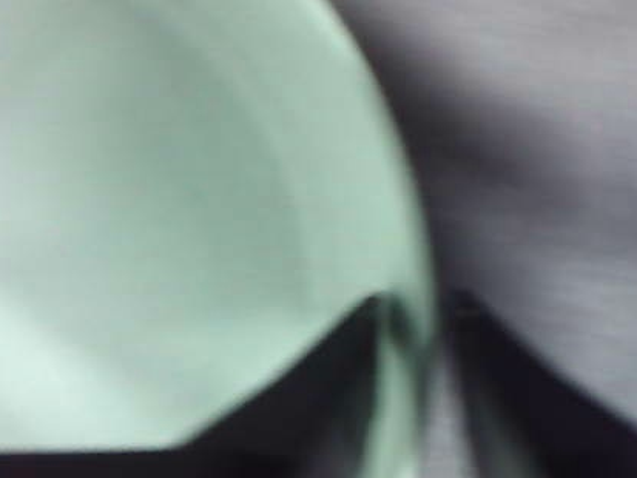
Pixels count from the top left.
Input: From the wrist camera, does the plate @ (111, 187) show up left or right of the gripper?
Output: For the plate @ (111, 187), it's left.
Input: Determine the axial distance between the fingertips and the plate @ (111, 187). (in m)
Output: 0.025 metres from the fingertips.
